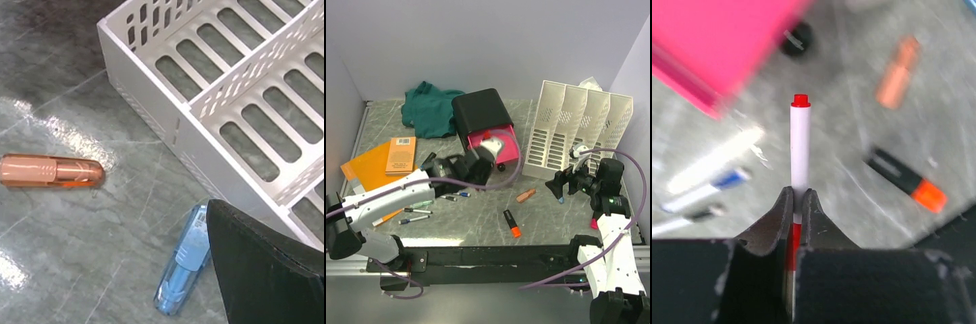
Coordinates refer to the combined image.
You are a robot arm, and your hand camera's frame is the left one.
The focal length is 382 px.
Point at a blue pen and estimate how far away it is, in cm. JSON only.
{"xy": [182, 258], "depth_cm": 28.0}
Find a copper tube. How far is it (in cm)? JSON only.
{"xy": [51, 171], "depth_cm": 30.5}
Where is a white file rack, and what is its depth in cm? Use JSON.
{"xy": [277, 76], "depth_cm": 31.3}
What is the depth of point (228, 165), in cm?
22.3
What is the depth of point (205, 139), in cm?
22.3
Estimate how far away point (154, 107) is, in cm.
27.1
